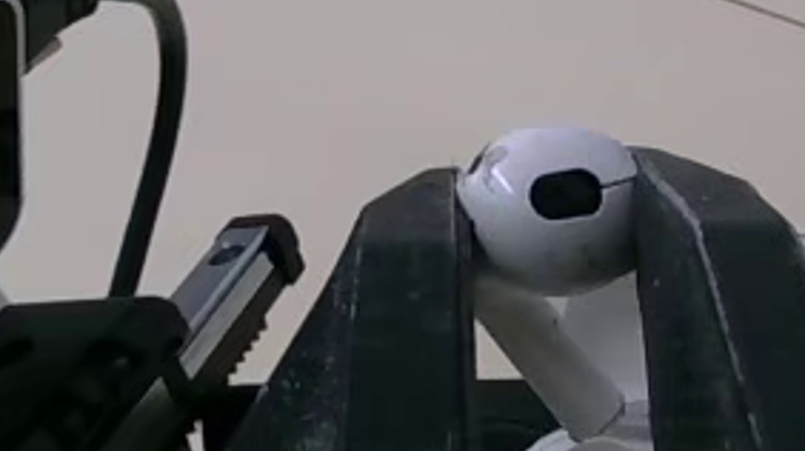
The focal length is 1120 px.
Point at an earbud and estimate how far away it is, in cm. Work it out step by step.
Pixel: (549, 195)
Endpoints: (540, 397), (548, 128)
Size in pixels = √((548 − 540)² + (397 − 128)²) = 269 px
Real size ≈ 2.5 cm
Distance = focal length × real size ÷ size in pixels = 1120 × 2.5 ÷ 269 = 10.4 cm
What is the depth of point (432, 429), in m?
0.063
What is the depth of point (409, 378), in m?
0.067
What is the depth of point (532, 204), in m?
0.093
